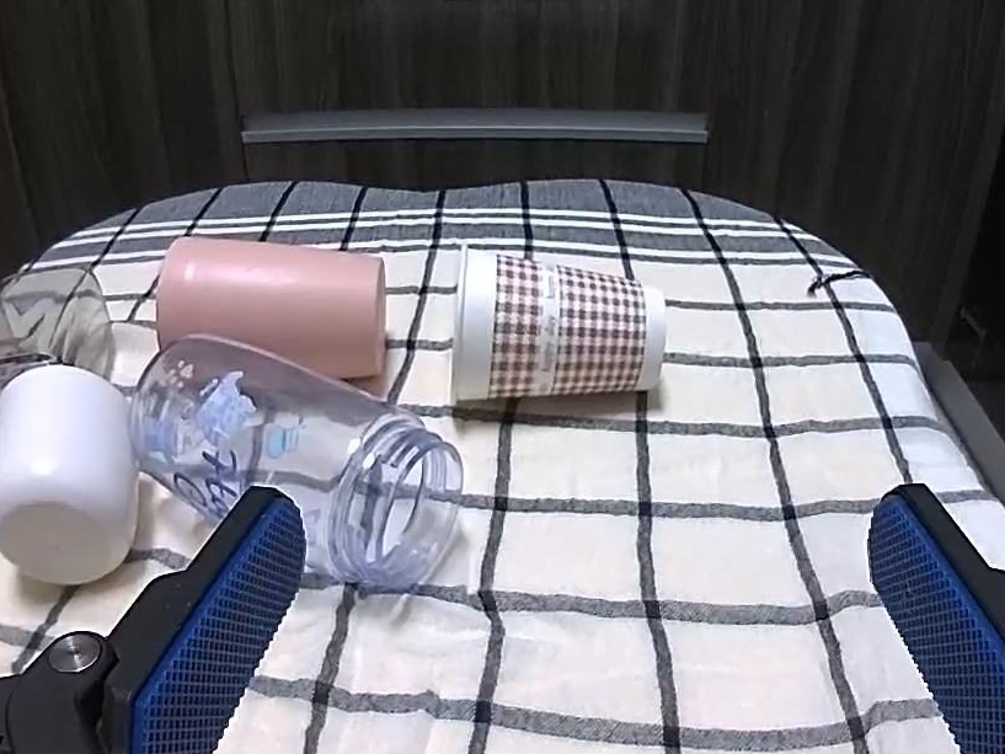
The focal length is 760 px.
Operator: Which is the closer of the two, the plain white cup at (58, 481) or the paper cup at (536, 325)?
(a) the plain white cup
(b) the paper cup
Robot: (a) the plain white cup
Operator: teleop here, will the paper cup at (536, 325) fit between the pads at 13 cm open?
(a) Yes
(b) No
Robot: (a) Yes
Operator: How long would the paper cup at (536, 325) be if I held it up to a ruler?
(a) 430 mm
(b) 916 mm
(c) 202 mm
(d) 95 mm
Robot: (d) 95 mm
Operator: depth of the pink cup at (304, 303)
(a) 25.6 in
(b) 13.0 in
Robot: (b) 13.0 in
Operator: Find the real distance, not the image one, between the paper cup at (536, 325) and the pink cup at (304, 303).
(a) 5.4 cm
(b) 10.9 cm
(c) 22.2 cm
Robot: (b) 10.9 cm
